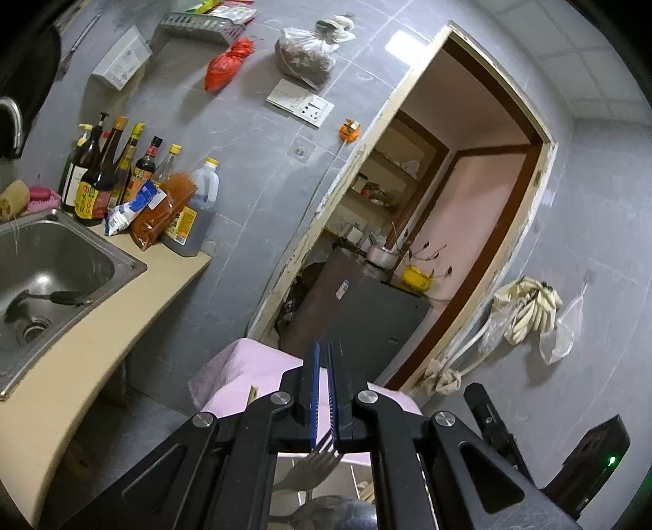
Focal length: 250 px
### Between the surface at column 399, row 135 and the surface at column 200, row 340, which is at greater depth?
the surface at column 399, row 135

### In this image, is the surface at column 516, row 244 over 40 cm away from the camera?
yes

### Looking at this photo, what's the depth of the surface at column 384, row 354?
roughly 139.4 cm

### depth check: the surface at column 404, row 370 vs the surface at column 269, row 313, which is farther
the surface at column 404, row 370

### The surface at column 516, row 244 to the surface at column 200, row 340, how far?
roughly 128.0 cm

